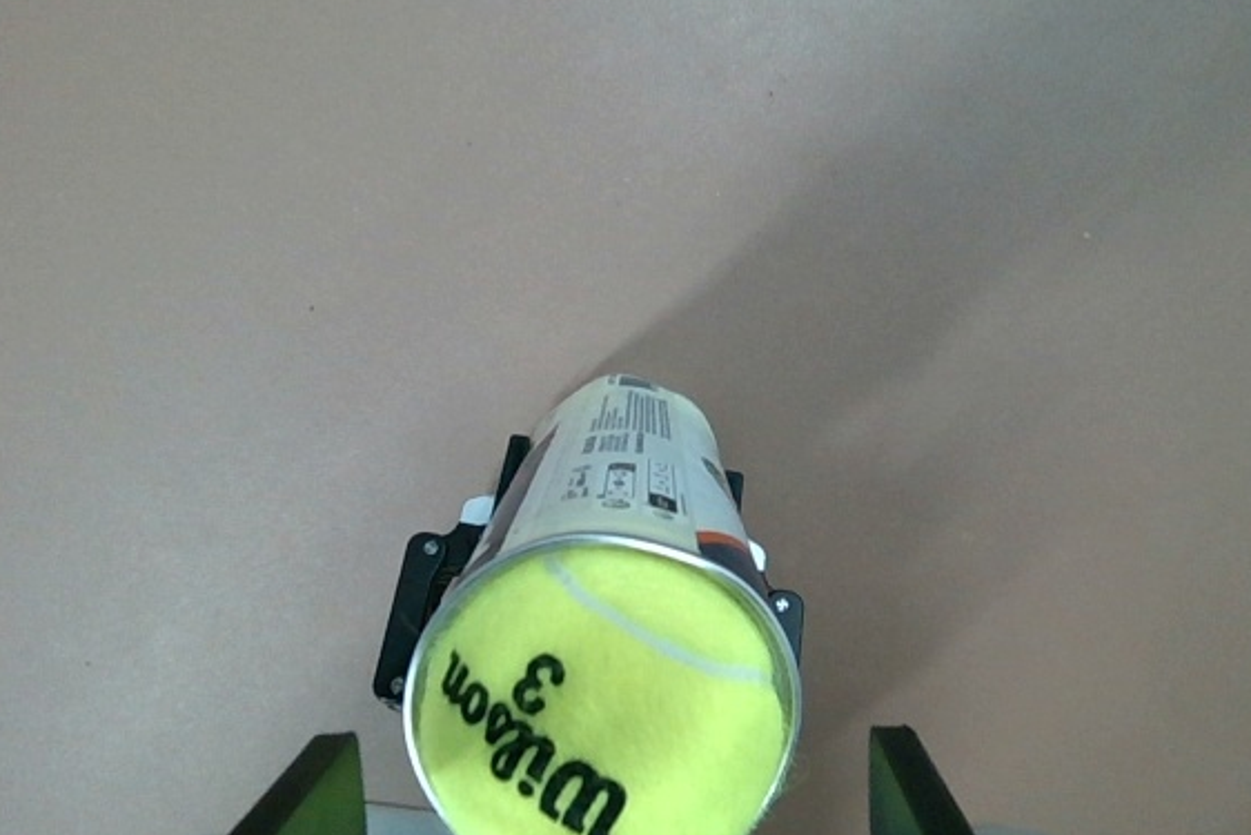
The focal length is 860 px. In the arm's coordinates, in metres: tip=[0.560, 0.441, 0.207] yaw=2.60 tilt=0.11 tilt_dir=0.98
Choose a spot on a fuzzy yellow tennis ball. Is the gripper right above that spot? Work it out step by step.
Fuzzy yellow tennis ball: pixel (604, 729)
Where the gripper would land: (618, 744)
Gap right in the image ≈ -0.002 m
Gap up in the image ≈ 0.009 m
Image right, in the arm's axes = (cos(yaw), sin(yaw)) = (cos(2.60), sin(2.60)) = (-0.857, 0.516)
Image up, in the arm's axes = (-sin(yaw), cos(yaw)) = (-0.516, -0.857)
Move = gap right × image right + gap up × image up = -0.002 × (-0.857, 0.516) + 0.009 × (-0.516, -0.857) = (-0.003, -0.009) m
New position = tip + move = (0.560, 0.441) + (-0.003, -0.009) = (0.557, 0.432) m
Distance to move = √((-0.003)² + (-0.009)²) = 0.009 m
Lined up (within 0.02 m)? 0.009 < 0.02, so yes
